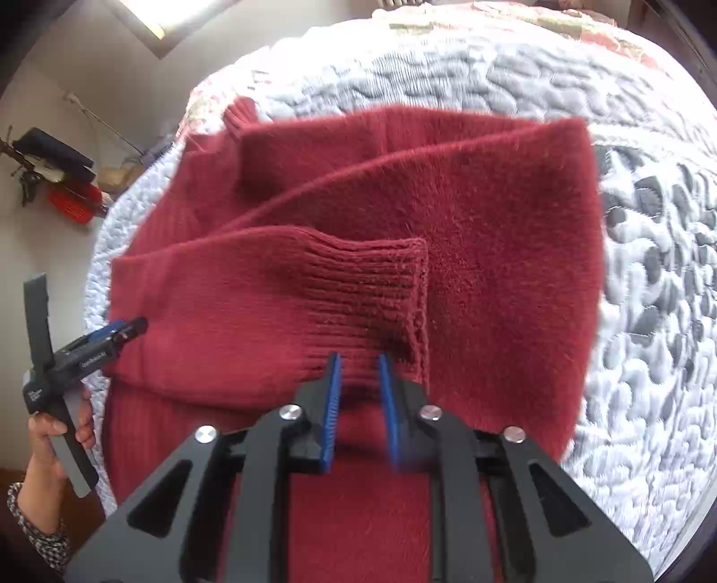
Which object, the point at (334, 89) or the point at (143, 432), has more distance to the camera?
Answer:
The point at (143, 432) is more distant.
Estimate depth: the point at (475, 495).
Answer:
It's roughly 4.6 cm from the lens.
Please report the distance between the lens and the point at (336, 100).
Answer:
The camera is 16.3 cm from the point at (336, 100).
